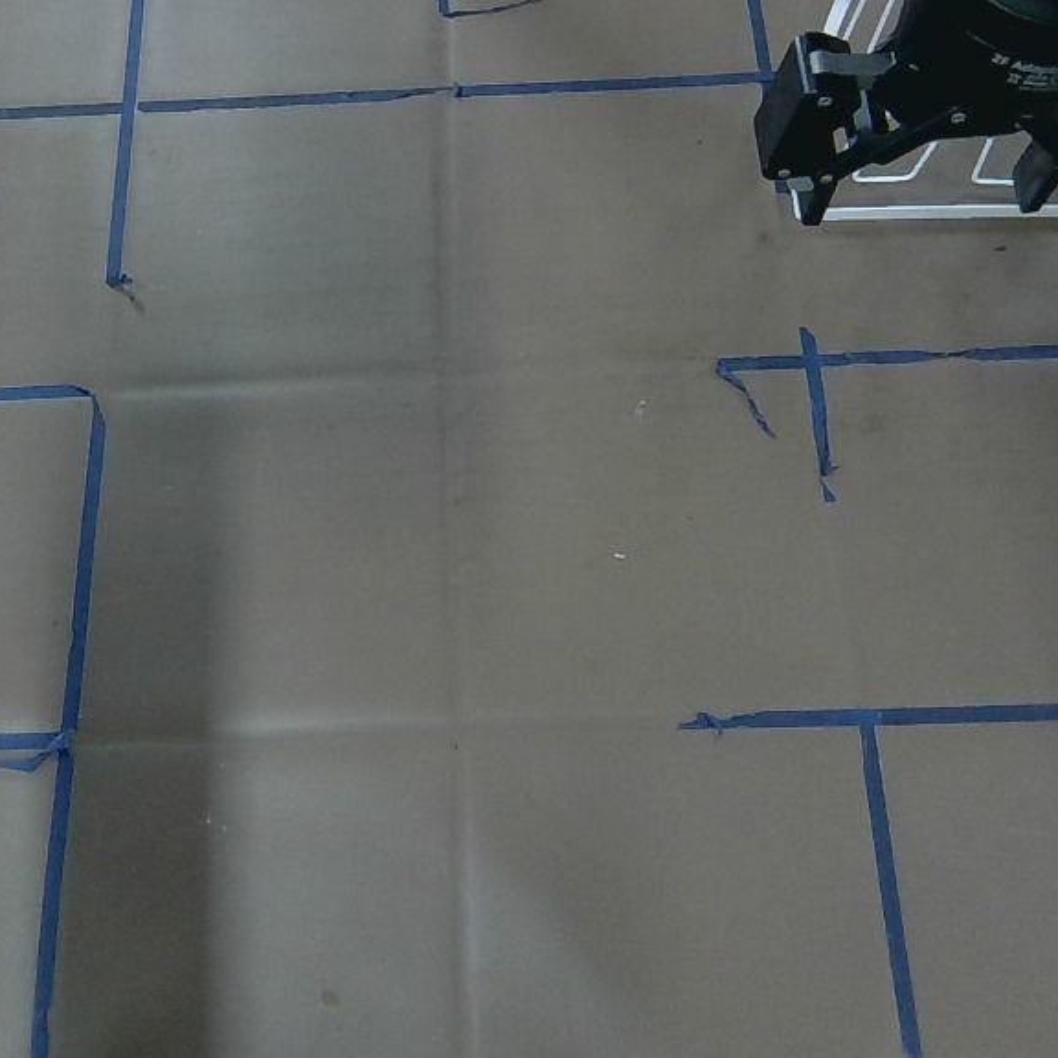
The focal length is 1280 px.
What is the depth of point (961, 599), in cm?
80.0
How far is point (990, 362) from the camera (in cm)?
86.6
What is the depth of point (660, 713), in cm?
78.1
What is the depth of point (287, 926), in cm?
74.3
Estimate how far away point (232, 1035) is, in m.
0.722
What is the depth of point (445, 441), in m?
0.865
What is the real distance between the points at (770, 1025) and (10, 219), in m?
0.737
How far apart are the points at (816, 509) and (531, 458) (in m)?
0.187
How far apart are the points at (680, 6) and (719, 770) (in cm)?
58.0
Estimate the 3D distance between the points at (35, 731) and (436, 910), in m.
0.269
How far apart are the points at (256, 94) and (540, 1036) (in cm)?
68.0
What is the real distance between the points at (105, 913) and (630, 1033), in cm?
30.8
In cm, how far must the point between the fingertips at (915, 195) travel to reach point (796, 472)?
32.0
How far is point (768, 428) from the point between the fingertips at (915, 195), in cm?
32.4
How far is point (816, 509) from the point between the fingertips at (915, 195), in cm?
32.5
